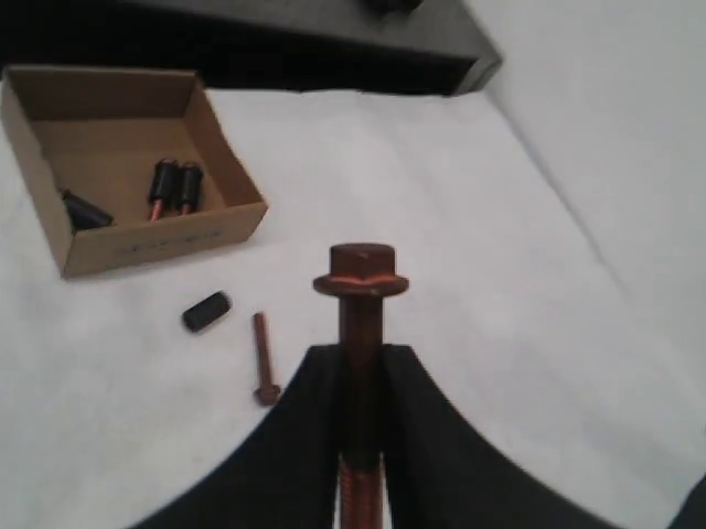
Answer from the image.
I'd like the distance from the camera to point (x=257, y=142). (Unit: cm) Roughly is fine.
48 cm
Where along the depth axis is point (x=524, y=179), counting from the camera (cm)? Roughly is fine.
64 cm
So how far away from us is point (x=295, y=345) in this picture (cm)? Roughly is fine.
40 cm
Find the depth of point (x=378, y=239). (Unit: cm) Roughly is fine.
49 cm
